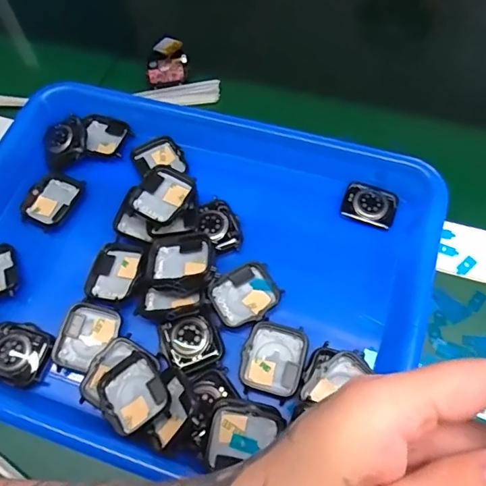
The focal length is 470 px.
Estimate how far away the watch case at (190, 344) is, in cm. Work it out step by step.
Endpoints: (162, 354), (217, 331)
Actual size ≈ 3.8 cm
Size in pixels = √((217 - 162)² + (354 - 331)²) = 60 px
Distance = focal length × actual size / size in pixels = 470 × 3.8 / 60 = 29.8 cm
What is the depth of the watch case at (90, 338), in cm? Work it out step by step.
Endpoints: (100, 305), (73, 371)
Actual size ≈ 4.7 cm
Size in pixels = √((100 - 73)² + (371 - 305)²) = 71 px
Distance = focal length × actual size / size in pixels = 470 × 4.7 / 71 = 31.1 cm
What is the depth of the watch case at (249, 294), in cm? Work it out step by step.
Endpoints: (214, 310), (273, 280)
Actual size ≈ 4.5 cm
Size in pixels = √((273 - 214)² + (310 - 280)²) = 66 px
Distance = focal length × actual size / size in pixels = 470 × 4.5 / 66 = 32.0 cm
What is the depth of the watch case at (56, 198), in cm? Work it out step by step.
Endpoints: (66, 175), (37, 225)
Actual size ≈ 4.4 cm
Size in pixels = √((66 - 37)² + (225 - 175)²) = 58 px
Distance = focal length × actual size / size in pixels = 470 × 4.4 / 58 = 35.7 cm
